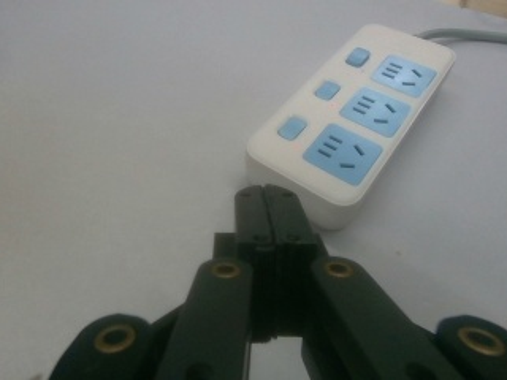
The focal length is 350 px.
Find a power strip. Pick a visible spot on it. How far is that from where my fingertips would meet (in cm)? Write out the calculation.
Where the fingertips would meet: at (259, 216), depth ≈ 11.2 cm
Power strip: at (322, 146), depth ≈ 19.3 cm
Ahead = object depth - fingertip depth = 19.3 - 11.2 = 8.1 cm
Right of the fingertips ≈ 4.2 cm
Down from the fingertips ≈ -3.3 cm
Distance = √(ahead² + right² + down²) = √(8.1² + 4.2² + (-3.3)²) = 9.7 cm
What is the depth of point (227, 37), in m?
0.308
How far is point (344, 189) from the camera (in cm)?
17.6
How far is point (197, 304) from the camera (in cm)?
6.2
